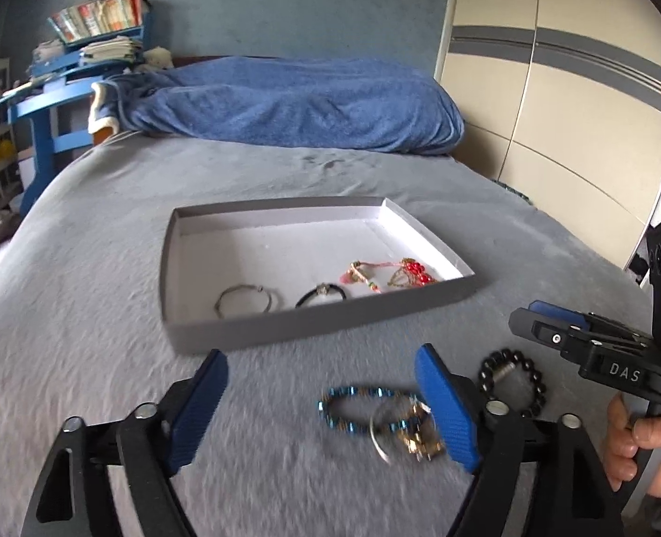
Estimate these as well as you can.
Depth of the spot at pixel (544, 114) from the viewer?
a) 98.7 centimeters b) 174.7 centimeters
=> a) 98.7 centimeters
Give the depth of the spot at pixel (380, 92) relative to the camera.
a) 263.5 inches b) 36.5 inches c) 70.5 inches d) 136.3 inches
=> b) 36.5 inches
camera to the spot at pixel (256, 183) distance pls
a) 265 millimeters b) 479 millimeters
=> b) 479 millimeters
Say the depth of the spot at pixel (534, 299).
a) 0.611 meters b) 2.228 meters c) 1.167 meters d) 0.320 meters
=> d) 0.320 meters
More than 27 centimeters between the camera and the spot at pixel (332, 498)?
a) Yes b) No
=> b) No
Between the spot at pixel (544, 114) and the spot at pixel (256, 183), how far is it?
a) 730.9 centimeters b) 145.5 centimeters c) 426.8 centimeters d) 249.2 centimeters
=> b) 145.5 centimeters
